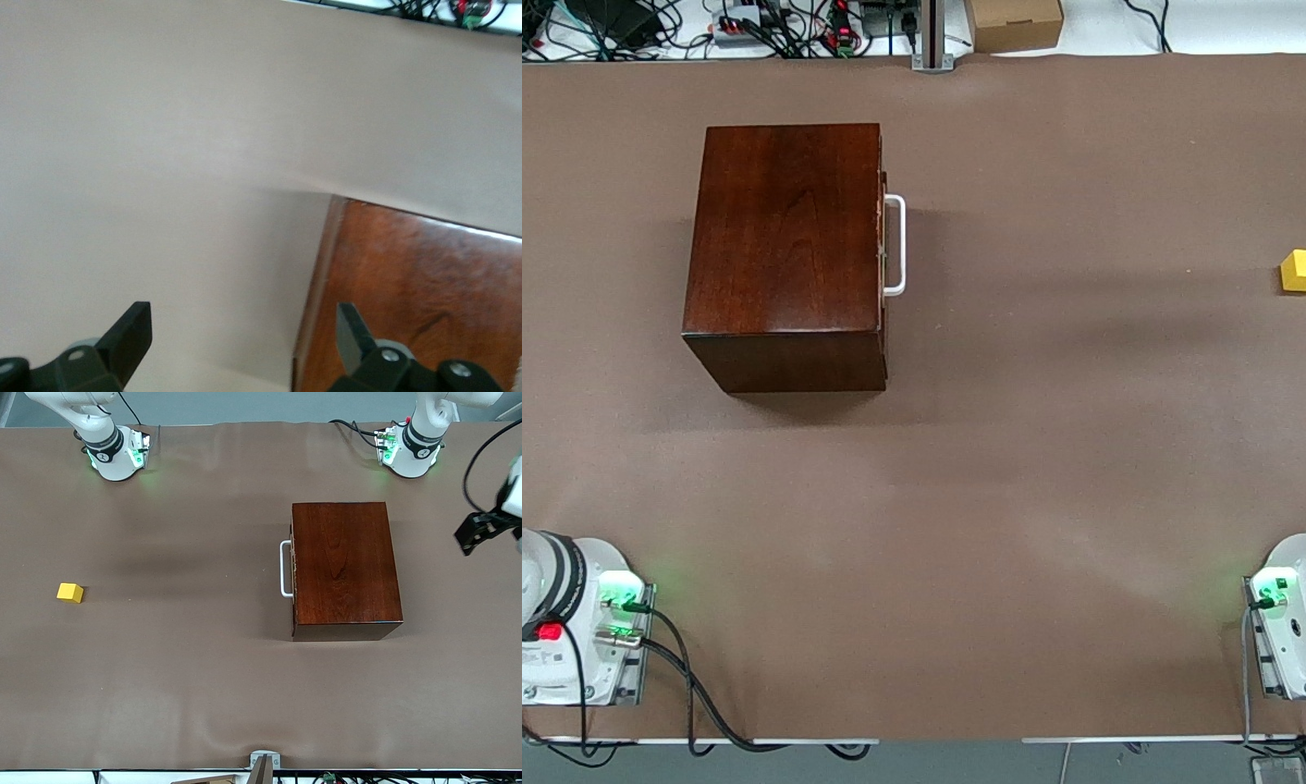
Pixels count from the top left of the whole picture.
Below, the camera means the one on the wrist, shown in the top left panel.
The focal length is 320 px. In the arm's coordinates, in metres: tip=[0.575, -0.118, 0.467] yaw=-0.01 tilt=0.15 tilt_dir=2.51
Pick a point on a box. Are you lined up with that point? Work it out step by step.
Box: pixel (417, 293)
Going straight down, the gripper lands at: (288, 230)
Error right in the picture ≈ 0.175 m
Error up in the picture ≈ -0.061 m
Picture right, in the arm's axes = (cos(yaw), sin(yaw)) = (cos(-0.01), sin(-0.01)) = (1.000, -0.010)
Picture up, in the arm's axes = (-sin(yaw), cos(yaw)) = (0.010, 1.000)
Move = error right · picture right + error up · picture up = 0.175 · (1.000, -0.010) + (-0.061) · (0.010, 1.000) = (0.174, -0.063) m
New position = tip + move = (0.575, -0.118) + (0.174, -0.063) = (0.749, -0.181) m
Distance to move = √(0.174² + (-0.063)²) = 0.185 m
Lined up (within 0.02 m)? 0.185 ≥ 0.02, so no
